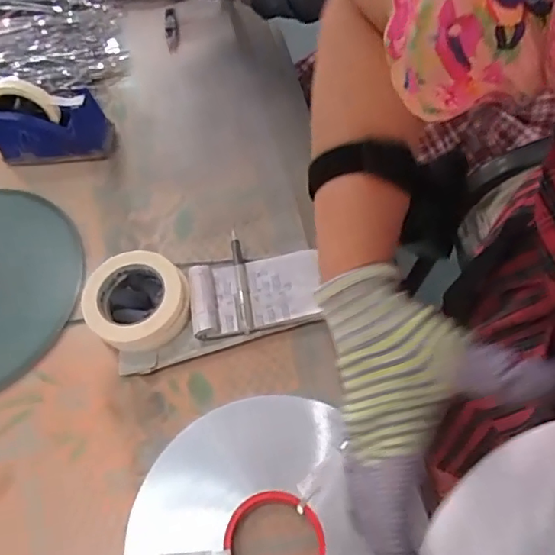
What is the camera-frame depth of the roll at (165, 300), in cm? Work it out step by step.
Opposite edges: (80, 302), (189, 302)
True size across the line of sight ≈ 12.7 cm
Size in pixels = 189 - 80 = 109 px
Focal length ≈ 540 px
Depth = focal length × true size / size in pixels = 540 × 12.7 / 109 = 62.9 cm
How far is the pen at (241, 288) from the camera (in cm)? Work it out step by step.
Opposite edges: (234, 231), (249, 334)
True size across the line of sight ≈ 12.1 cm
Size in pixels = √((249 - 234)² + (334 - 231)²) = 104 px
Depth = focal length × true size / size in pixels = 540 × 12.1 / 104 = 62.8 cm
